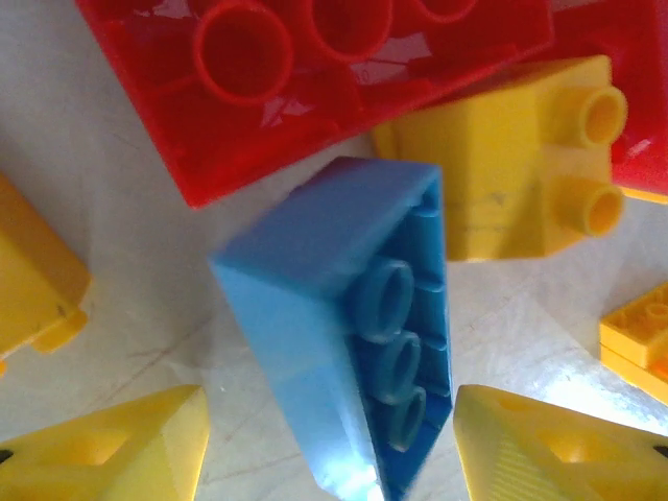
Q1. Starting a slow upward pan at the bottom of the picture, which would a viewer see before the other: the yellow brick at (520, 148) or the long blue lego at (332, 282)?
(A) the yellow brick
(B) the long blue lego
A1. B

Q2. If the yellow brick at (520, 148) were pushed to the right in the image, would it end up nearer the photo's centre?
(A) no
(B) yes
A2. A

